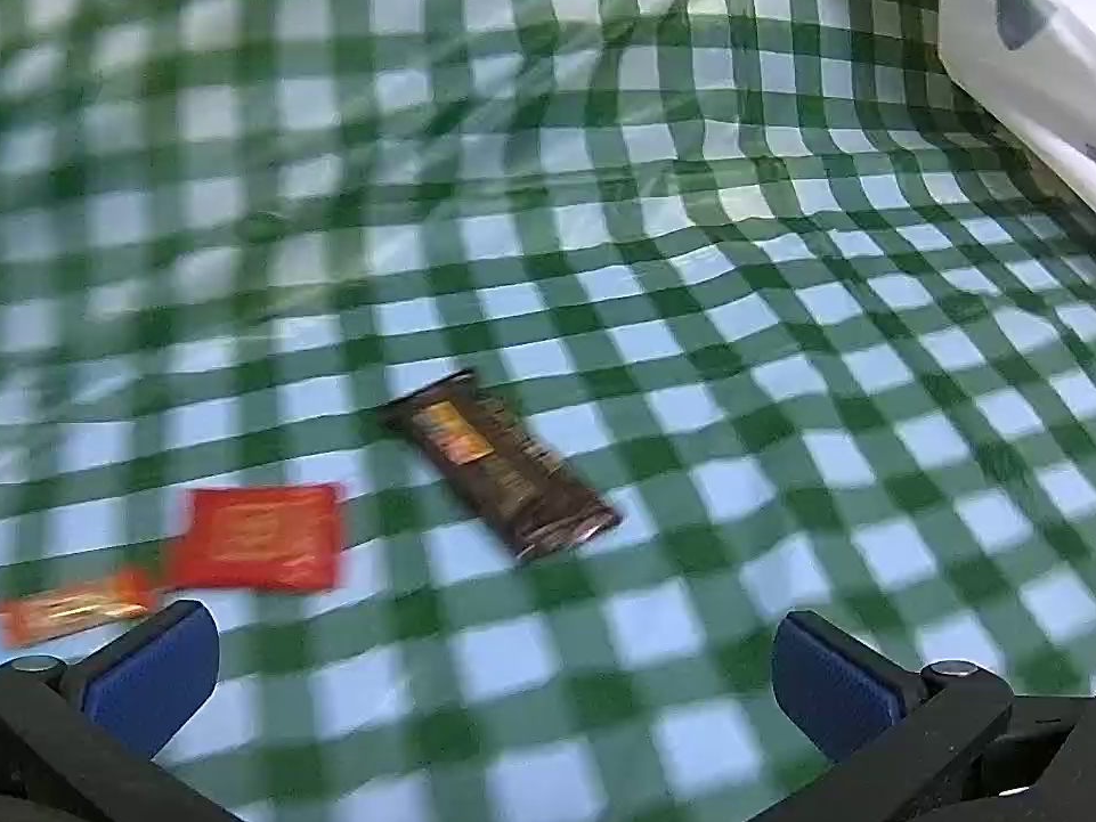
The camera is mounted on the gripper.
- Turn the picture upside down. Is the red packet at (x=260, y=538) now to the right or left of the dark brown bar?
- right
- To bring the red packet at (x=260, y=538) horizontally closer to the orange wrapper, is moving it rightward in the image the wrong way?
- yes
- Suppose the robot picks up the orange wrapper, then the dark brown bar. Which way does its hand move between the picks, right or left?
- right
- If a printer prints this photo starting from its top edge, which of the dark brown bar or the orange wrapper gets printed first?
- the dark brown bar
